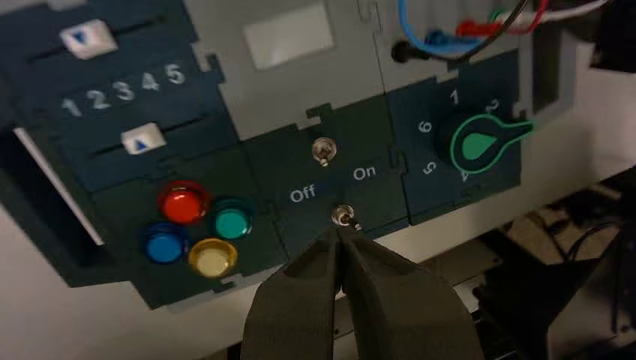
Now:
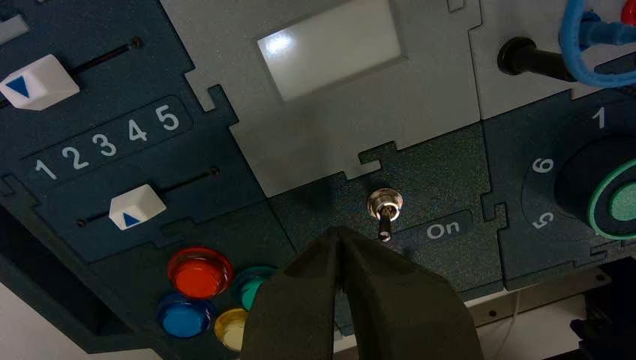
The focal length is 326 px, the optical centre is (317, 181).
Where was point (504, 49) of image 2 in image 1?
[394, 46]
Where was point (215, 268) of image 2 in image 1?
[197, 198]
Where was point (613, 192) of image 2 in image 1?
[462, 140]
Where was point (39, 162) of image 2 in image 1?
[66, 100]
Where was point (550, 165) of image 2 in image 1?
[429, 127]
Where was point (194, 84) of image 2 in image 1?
[197, 51]
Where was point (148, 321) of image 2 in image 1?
[132, 252]
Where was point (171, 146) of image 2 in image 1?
[174, 96]
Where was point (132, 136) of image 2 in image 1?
[144, 86]
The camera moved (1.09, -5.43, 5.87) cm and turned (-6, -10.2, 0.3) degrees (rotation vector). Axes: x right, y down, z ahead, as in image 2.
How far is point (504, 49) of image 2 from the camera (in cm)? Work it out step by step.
In image 1: (394, 46)
Lens distortion: small
With the camera's turn undone = (394, 46) rotated by (6, 10.2, -0.3) degrees = (464, -7)
Shift in y = -7 − 49 = -56 px
Pixels from centre = -7 − 181 = -188 px
Depth = (focal length × move down − pixels from centre × move ahead) ÷ shift = (326 × (-5.43) − (-188) × 5.87) ÷ (-56) = (-1770.18 − (-1103.56)) ÷ (-56) = -666.62 ÷ (-56) = 11.9 cm
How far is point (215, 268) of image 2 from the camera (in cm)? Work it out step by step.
In image 1: (197, 198)
Lens distortion: small
With the camera's turn undone = (197, 198) rotated by (6, 10.2, -0.3) degrees = (260, 164)
Shift in y = 164 − 268 = -104 px
Pixels from centre = 164 − 181 = -17 px
Depth = (focal length × move down − pixels from centre × move ahead) ÷ shift = (326 × (-5.43) − (-17) × 5.87) ÷ (-104) = (-1770.18 − (-99.79)) ÷ (-104) = -1670.39 ÷ (-104) = 16.1 cm
